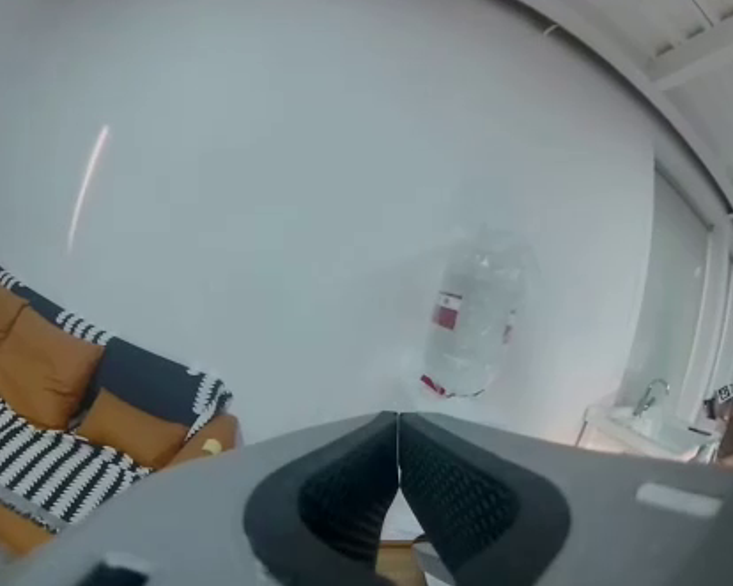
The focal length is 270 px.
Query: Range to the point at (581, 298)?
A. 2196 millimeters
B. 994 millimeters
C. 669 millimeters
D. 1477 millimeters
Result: B
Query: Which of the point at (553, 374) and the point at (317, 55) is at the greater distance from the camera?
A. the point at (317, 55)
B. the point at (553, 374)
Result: B
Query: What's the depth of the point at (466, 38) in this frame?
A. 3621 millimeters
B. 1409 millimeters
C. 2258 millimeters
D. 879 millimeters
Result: D
